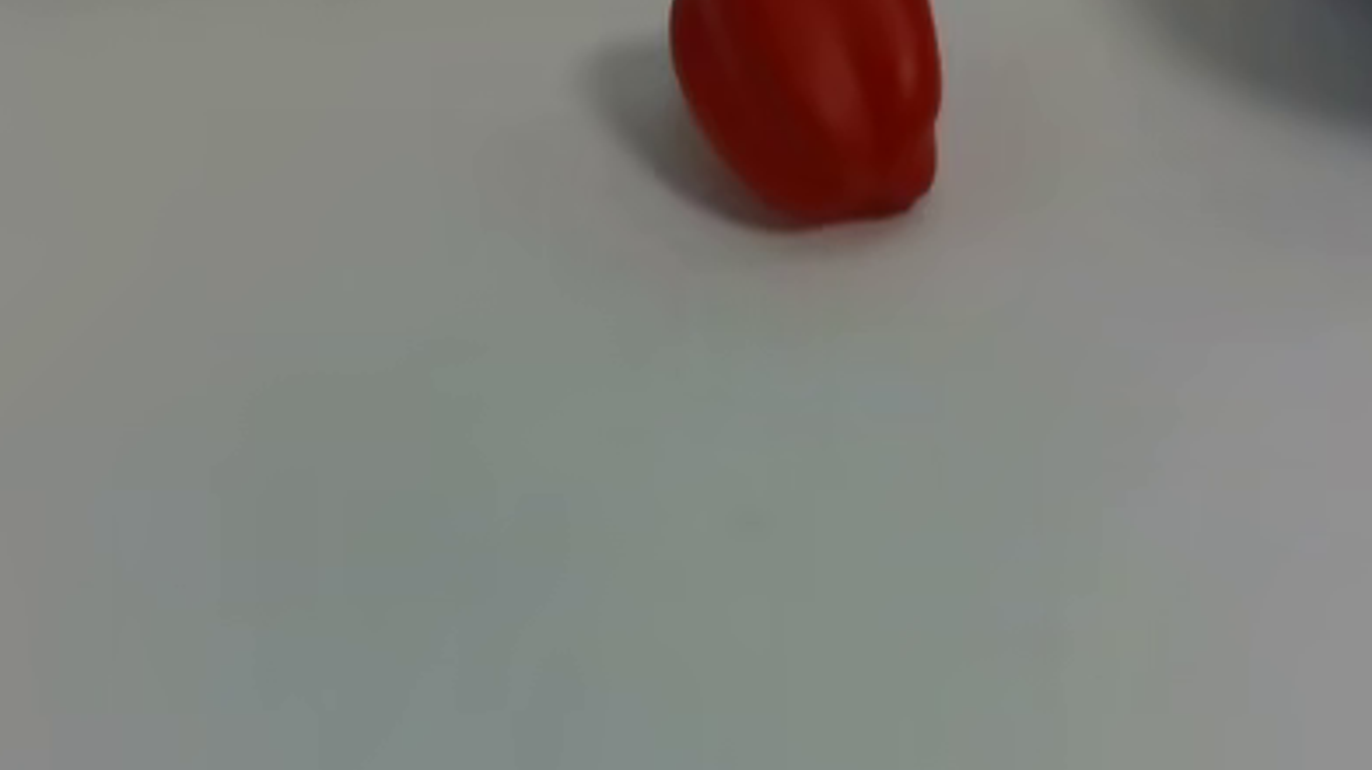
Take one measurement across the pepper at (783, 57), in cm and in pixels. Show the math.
Physical size ≈ 6.7 cm
Opposite edges: (677, 69), (935, 42)
Size in the image = √((935 − 677)² + (69 − 42)²) = 259 px
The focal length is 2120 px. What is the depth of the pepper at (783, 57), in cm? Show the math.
Distance = focal length × physical size / size in the image = 2120 × 6.7 / 259 = 54.8 cm
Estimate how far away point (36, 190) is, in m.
0.59
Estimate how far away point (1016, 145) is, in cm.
58.1
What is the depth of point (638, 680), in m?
0.46
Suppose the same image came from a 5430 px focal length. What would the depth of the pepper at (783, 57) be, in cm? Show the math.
Distance = focal length × physical size / size in the image = 5430 × 6.7 / 259 = 140.5 cm
